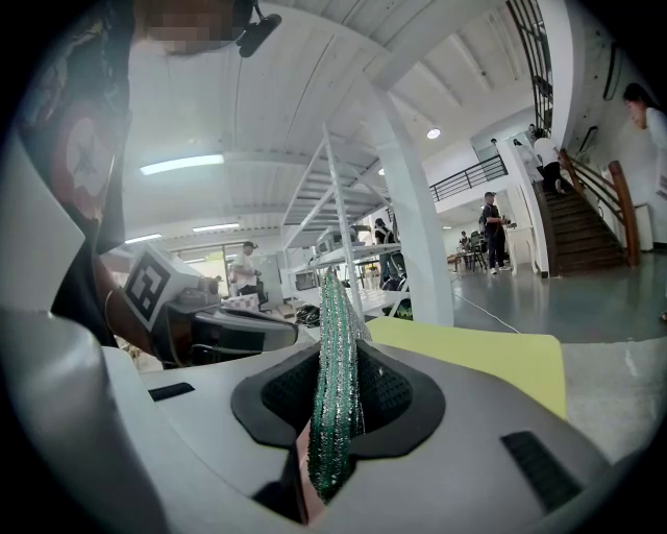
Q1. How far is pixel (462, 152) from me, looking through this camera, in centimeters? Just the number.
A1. 389.2

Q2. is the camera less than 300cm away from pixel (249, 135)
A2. Yep.

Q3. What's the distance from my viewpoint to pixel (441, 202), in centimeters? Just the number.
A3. 504.3

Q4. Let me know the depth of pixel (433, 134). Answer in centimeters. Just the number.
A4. 366.2

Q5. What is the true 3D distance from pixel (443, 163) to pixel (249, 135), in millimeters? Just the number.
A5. 6166

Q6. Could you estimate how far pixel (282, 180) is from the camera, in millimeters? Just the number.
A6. 2947

